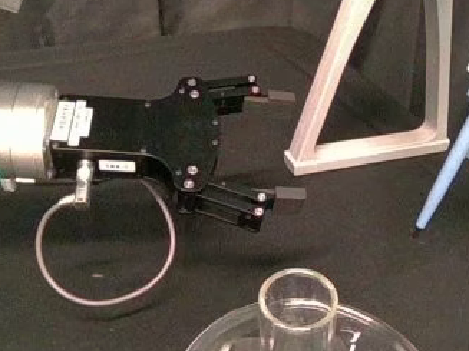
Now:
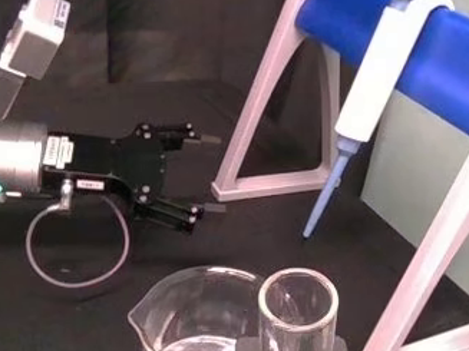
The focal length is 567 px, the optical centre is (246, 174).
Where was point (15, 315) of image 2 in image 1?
[29, 341]
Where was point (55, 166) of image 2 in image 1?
[67, 143]
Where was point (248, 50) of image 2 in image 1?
out of view
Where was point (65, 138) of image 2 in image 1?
[81, 103]
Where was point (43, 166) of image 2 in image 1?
[51, 144]
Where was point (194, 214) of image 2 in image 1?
[261, 203]
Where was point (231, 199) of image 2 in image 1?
[311, 173]
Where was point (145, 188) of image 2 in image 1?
[191, 169]
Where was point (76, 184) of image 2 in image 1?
[98, 166]
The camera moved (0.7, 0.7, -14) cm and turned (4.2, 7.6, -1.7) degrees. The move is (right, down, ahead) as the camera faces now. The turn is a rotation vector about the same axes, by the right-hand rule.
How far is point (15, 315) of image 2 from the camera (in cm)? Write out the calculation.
Same point in image 1: (29, 341)
Lens distortion: small
With the camera's turn undone = (29, 341) rotated by (-4.2, -7.6, 1.7) degrees = (-76, 392)
Shift in x = -76 - 15 = -91 px
Pixels from centre = -76 - 246 = -322 px
Depth = (focal length * move right - pixels from centre * move ahead) / shift = (567 * 0.7 - (-322) * (-14)) / (-91) = (396.9 - 4508) / (-91) = -4111.1 / (-91) = 45.2 cm
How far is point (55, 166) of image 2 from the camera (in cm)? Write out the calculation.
Same point in image 1: (67, 143)
Lens distortion: small
With the camera's turn undone = (67, 143) rotated by (-4.2, -7.6, 1.7) degrees = (-19, 177)
Shift in x = -19 - 55 = -74 px
Pixels from centre = -19 - 246 = -265 px
Depth = (focal length * move right - pixels from centre * move ahead) / shift = (567 * 0.7 - (-265) * (-14)) / (-74) = (396.9 - 3710) / (-74) = -3313.1 / (-74) = 44.8 cm
